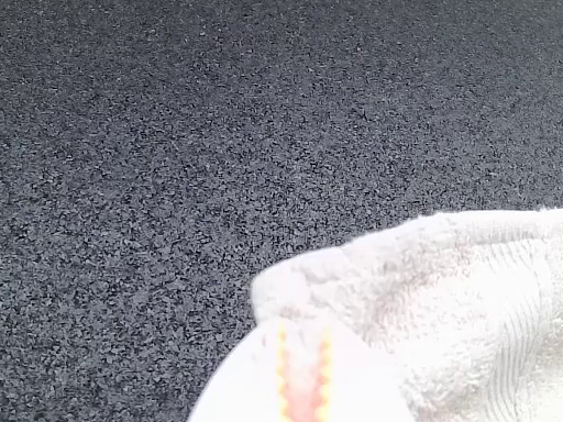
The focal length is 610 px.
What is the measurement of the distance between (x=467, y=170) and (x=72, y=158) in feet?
0.599

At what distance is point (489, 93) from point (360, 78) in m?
0.081

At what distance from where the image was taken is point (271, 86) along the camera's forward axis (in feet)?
0.918

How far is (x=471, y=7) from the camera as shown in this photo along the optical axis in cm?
36.8

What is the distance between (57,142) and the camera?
0.237m

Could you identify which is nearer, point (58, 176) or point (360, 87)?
point (58, 176)

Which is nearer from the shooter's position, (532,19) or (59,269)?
(59,269)

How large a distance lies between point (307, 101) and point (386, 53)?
0.217ft

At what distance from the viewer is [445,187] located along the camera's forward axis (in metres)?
0.272

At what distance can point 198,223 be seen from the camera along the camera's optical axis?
232mm

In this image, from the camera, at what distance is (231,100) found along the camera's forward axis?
0.884 feet

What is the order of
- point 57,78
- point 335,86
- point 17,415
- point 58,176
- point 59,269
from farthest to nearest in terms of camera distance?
point 335,86 → point 57,78 → point 58,176 → point 59,269 → point 17,415

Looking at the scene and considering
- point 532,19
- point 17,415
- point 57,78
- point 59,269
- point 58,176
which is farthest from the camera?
point 532,19

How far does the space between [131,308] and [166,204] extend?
0.046 m

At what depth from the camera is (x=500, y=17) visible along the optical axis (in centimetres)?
37.2

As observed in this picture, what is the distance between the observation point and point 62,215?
0.219 meters

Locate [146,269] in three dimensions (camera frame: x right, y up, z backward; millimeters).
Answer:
(-49, -21, -217)

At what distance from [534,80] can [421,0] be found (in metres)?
0.088

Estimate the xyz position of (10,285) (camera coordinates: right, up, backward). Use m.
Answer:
(-0.100, -0.026, -0.199)

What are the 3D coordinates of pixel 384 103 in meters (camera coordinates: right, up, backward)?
(0.050, 0.053, -0.292)

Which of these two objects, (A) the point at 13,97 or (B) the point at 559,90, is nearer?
(A) the point at 13,97

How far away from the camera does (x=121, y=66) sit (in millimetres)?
266

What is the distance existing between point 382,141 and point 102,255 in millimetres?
138
